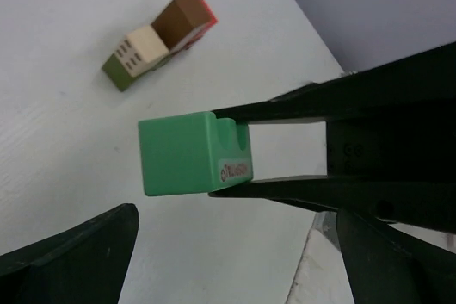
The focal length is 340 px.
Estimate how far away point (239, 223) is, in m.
0.40
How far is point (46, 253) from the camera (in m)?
0.09
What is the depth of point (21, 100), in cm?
27.0
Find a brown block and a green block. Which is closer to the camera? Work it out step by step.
Brown block: at (185, 16), depth ≈ 29.0 cm
Green block: at (193, 152), depth ≈ 13.3 cm
Compare the depths: 13.3 < 29.0
Answer: green block
